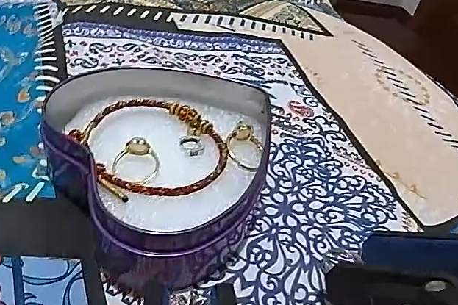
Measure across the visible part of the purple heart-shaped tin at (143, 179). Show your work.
Real size ≈ 8.4 cm
Edges: (61, 179), (265, 179)
Size in pixels = 265 - 61 = 204 px
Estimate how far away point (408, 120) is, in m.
0.31
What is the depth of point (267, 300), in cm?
16.9
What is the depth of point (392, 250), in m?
0.16
